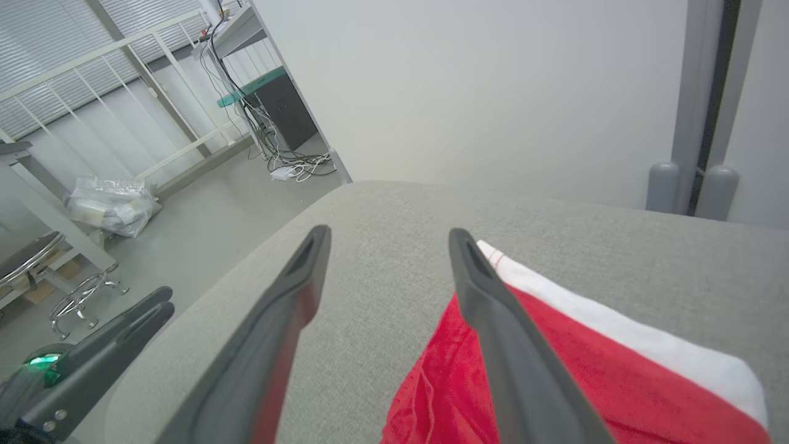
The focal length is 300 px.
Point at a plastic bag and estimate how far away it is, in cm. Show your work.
Location: (111, 206)
Opposite edges: (105, 230), (120, 179)
Apparent size = √((120 − 105)² + (230 − 179)²) = 53 px
Physical size ≈ 36.9 cm
Distance = focal length × physical size / apparent size = 300 × 36.9 / 53 = 208.9 cm
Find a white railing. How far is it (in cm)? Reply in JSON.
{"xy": [120, 44], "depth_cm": 192.7}
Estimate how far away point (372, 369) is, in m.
0.25
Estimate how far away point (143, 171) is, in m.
2.28
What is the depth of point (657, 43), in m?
0.39
